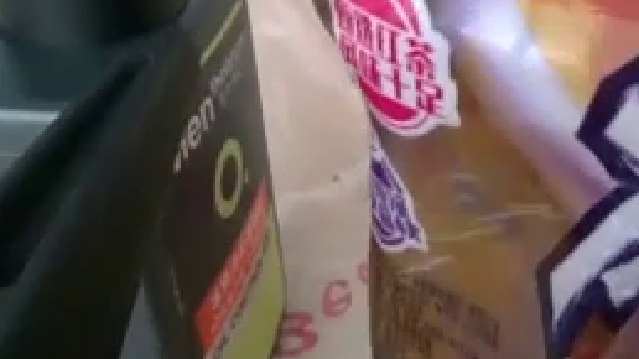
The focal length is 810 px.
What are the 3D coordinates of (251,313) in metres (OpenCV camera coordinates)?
(-0.014, 0.029, 0.191)

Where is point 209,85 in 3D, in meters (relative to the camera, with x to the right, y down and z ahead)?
(-0.020, -0.018, 0.158)

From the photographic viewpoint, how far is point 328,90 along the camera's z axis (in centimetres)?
27.7

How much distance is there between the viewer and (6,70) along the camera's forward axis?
0.456 ft

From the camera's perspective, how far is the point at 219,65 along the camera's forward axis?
0.162 metres

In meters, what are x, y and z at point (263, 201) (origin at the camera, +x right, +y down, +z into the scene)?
(-0.012, 0.005, 0.193)

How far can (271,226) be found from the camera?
198mm

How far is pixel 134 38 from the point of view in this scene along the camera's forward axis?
5.65 inches

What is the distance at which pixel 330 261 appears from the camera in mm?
231

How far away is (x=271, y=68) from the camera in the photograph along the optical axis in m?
0.276

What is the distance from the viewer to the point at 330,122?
27.0 cm

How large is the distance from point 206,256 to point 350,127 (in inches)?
4.45

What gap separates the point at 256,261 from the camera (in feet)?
0.627
